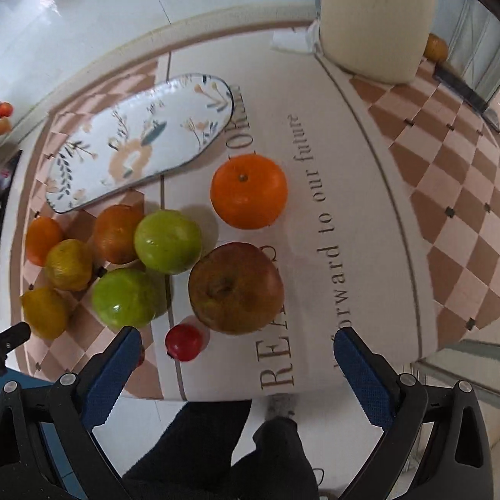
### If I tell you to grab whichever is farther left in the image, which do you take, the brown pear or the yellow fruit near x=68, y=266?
The yellow fruit.

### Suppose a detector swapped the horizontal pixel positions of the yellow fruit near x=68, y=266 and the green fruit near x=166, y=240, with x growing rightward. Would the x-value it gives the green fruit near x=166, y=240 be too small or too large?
Too small.

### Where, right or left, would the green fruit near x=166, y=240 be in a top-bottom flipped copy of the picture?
Left.

